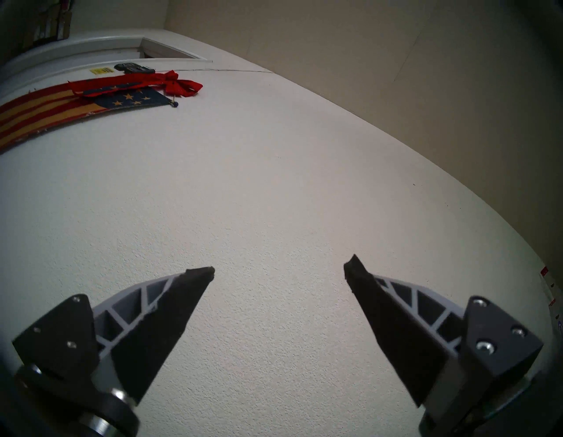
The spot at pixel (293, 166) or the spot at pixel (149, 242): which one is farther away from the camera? spot at pixel (293, 166)
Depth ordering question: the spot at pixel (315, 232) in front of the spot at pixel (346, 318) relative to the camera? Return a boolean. False
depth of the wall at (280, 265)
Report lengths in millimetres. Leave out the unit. 416
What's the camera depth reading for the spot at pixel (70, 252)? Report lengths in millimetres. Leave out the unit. 286
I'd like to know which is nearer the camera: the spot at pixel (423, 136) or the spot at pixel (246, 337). spot at pixel (246, 337)
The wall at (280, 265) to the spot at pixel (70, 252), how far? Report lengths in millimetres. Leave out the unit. 364
